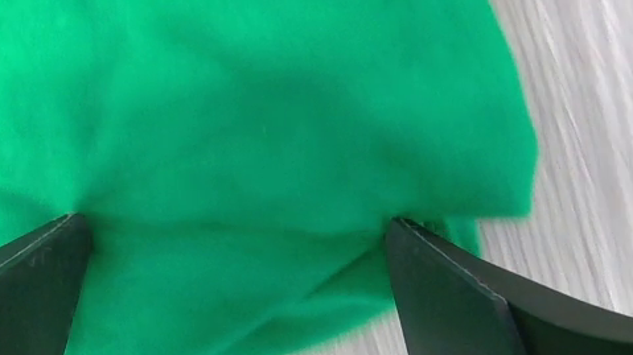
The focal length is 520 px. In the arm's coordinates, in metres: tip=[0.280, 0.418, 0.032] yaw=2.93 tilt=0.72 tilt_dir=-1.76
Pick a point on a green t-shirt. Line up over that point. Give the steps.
Green t-shirt: at (237, 57)
Where the gripper would land: (234, 230)
Offset right in the image ≈ 0.001 m
Offset up in the image ≈ 0.049 m
Image right, in the arm's axes = (cos(yaw), sin(yaw)) = (cos(2.93), sin(2.93)) = (-0.978, 0.210)
Image up, in the arm's axes = (-sin(yaw), cos(yaw)) = (-0.210, -0.978)
Move = offset right × image right + offset up × image up = 0.001 × (-0.978, 0.210) + 0.049 × (-0.210, -0.978) = (-0.011, -0.048) m
Target = tip + move = (0.280, 0.418) + (-0.011, -0.048) = (0.269, 0.370) m
Length of the move = √((-0.011)² + (-0.048)²) = 0.049 m
Already lined up (within 0.02 m)? 0.049 ≥ 0.02, so no
